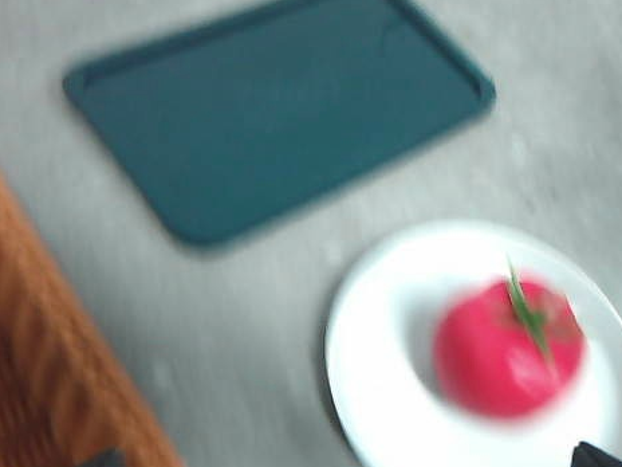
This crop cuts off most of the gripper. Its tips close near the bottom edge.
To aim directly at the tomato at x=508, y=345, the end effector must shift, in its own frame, down.
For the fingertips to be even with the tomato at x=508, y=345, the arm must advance 163 mm.
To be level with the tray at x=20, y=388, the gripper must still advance 157 mm.
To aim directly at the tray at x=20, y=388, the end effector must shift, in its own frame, down.
